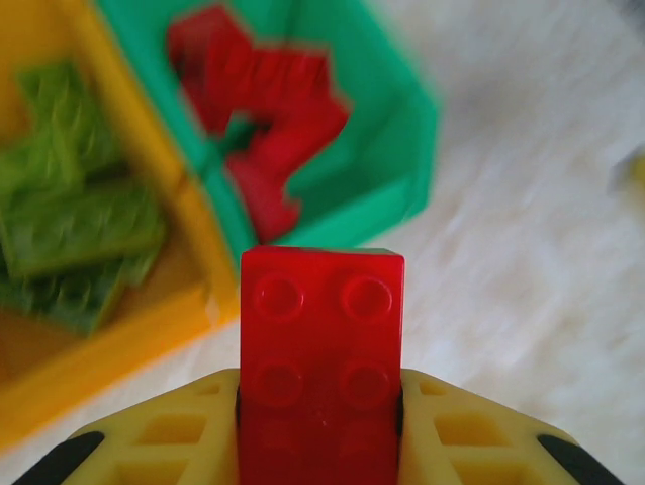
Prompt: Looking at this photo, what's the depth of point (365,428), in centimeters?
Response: About 7.6 cm.

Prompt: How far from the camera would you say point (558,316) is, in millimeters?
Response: Approximately 277 mm.

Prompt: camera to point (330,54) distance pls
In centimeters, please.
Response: The depth is 22.5 cm.

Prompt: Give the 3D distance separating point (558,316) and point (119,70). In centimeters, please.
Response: About 29.9 cm apart.

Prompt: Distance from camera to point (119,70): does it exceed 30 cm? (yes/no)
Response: no

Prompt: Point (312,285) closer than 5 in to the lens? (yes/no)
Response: yes

